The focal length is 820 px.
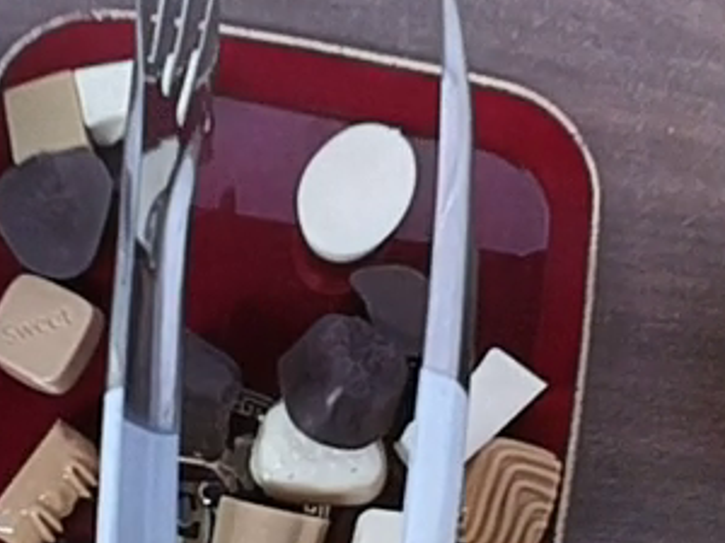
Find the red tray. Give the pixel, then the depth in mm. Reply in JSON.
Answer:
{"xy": [559, 179], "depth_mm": 224}

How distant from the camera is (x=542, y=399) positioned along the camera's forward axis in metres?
0.204

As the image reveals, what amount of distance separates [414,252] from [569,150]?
0.166ft

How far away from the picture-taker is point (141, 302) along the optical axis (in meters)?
0.097

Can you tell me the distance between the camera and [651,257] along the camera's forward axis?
0.232 meters

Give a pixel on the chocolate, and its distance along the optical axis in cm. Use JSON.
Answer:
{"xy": [51, 334], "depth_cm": 19.2}

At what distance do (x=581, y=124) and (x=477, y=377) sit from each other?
3.70 inches

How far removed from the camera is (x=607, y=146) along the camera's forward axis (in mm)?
241

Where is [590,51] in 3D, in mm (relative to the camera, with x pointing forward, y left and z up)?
(252, -75, 70)

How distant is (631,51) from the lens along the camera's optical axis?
25.4 centimetres

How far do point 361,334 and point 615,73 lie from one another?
0.418ft

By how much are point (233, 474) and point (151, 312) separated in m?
0.108

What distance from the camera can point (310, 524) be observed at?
17.7 centimetres

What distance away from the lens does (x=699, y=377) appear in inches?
8.77

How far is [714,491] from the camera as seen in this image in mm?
213

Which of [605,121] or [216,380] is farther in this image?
[605,121]

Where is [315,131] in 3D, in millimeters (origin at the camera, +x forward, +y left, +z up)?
(230, 13, 40)

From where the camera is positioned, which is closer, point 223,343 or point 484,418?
point 484,418
